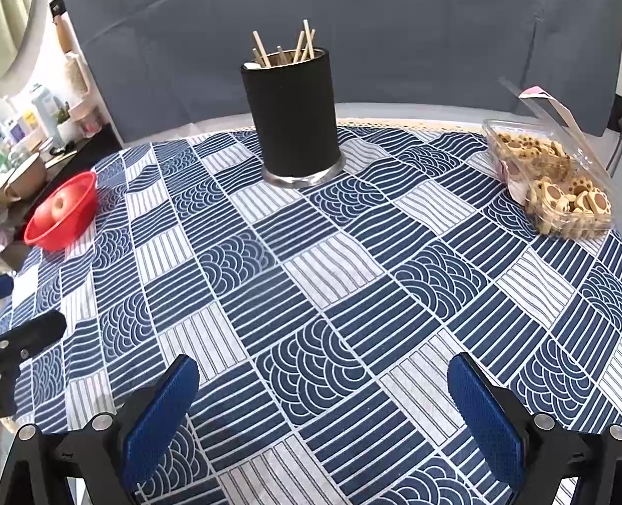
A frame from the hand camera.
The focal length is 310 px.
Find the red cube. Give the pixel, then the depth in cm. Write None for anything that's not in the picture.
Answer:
None
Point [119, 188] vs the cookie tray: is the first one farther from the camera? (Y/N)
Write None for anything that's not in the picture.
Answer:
Y
